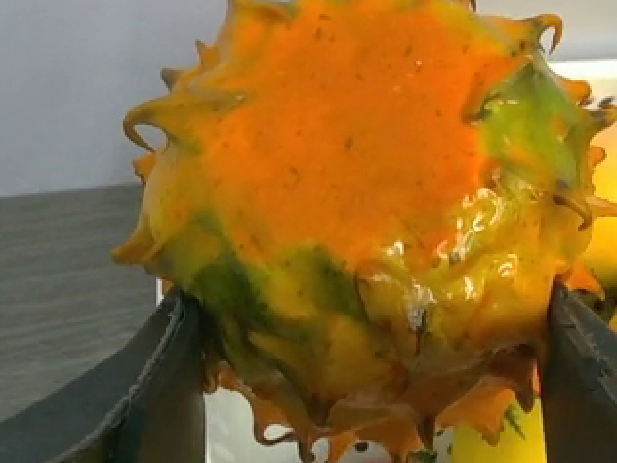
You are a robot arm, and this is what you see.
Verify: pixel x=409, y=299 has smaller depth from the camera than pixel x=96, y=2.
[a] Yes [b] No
[a] Yes
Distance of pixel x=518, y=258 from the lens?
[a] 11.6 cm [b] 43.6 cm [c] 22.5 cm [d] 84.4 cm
[a] 11.6 cm
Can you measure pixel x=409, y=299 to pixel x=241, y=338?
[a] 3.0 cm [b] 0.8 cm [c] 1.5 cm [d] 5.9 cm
[a] 3.0 cm
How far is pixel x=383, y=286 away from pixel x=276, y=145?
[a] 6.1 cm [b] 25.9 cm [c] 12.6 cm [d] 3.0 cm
[d] 3.0 cm
